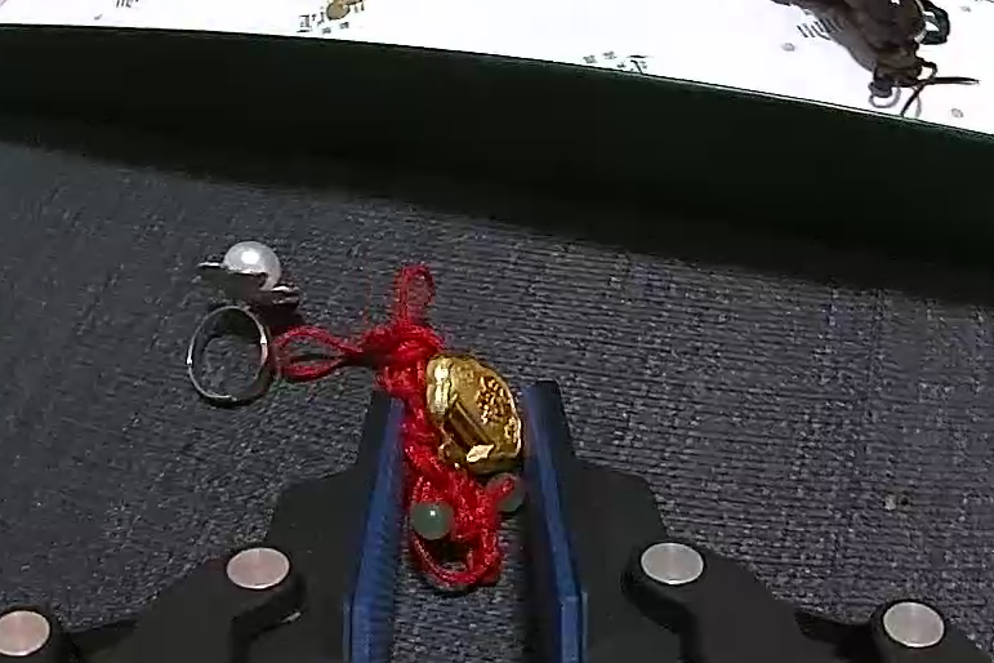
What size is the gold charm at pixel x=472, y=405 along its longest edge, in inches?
0.8 inches
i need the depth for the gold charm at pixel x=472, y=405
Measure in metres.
0.122 metres
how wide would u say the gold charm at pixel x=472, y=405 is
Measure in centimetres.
1.3 centimetres
